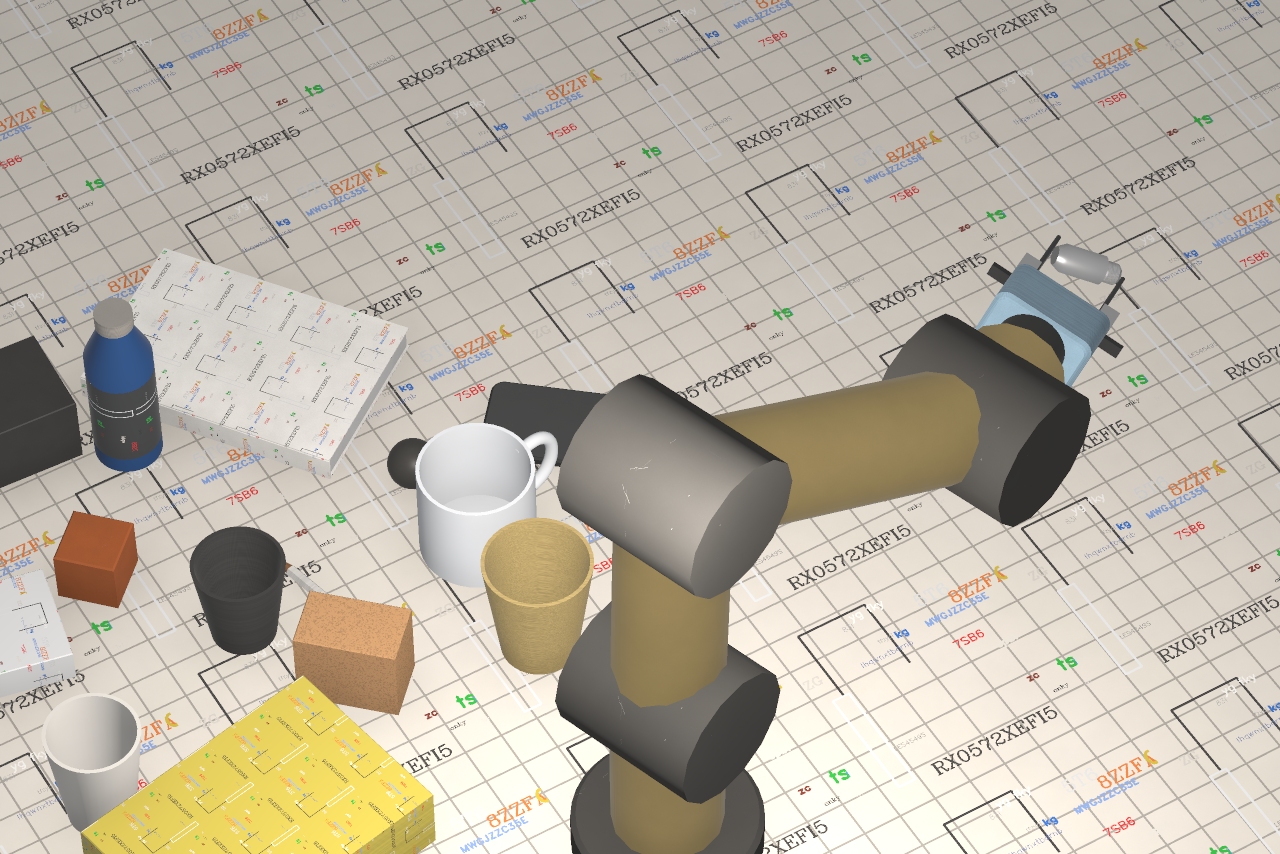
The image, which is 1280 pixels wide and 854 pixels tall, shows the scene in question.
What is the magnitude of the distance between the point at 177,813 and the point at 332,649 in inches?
7.02

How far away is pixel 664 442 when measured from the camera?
3605mm

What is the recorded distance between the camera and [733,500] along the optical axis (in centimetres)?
359.0

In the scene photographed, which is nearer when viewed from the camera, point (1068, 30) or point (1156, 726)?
point (1156, 726)

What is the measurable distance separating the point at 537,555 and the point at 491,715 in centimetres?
12.5

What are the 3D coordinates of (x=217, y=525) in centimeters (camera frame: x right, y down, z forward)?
(-32.6, 7.6, 415.2)

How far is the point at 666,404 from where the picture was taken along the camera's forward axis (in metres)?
3.632

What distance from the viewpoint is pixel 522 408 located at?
4.215m

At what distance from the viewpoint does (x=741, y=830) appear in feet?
12.877

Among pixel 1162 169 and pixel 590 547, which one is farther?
pixel 1162 169

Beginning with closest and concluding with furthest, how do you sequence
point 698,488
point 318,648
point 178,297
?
point 698,488 < point 318,648 < point 178,297

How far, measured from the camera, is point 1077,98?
443.5 centimetres

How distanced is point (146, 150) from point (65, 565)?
1.531 feet

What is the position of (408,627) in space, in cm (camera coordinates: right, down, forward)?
(-17.3, 15.0, 401.1)

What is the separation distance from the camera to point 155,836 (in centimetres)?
389.4

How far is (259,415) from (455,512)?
0.228 m

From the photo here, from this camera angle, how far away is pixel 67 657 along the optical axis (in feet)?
13.247
